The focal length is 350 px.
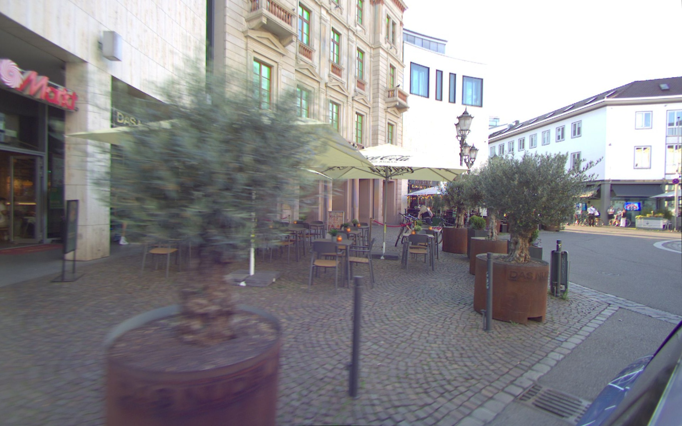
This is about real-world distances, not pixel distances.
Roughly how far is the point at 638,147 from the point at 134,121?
138 ft

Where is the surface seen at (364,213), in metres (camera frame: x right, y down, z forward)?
(1.95, 0.27, 23.96)

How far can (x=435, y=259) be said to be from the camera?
9367mm

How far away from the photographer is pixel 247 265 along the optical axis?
26.0ft

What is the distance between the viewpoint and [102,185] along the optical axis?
1528 millimetres

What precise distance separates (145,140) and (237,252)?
8209mm

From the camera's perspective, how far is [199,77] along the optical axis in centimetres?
180

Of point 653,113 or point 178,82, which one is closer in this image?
point 178,82

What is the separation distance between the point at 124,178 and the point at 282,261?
7031 mm

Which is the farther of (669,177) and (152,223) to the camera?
(669,177)

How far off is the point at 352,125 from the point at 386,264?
6.73 meters

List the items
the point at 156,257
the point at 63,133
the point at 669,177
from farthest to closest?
the point at 669,177 > the point at 156,257 > the point at 63,133

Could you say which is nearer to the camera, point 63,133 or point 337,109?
point 63,133

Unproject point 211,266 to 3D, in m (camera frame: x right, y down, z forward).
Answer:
(-2.57, 1.13, 7.23)

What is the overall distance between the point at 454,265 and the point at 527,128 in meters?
43.2

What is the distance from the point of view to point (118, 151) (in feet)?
5.11

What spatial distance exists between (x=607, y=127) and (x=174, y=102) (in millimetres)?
41263

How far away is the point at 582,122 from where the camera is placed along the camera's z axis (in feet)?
118

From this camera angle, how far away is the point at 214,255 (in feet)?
30.3

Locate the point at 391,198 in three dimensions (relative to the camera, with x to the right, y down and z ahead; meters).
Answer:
(4.20, -0.77, 26.62)

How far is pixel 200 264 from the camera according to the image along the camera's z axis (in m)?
7.71

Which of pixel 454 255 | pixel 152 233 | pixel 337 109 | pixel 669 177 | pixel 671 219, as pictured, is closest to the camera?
pixel 152 233

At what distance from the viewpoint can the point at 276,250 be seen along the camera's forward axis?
8.98 m
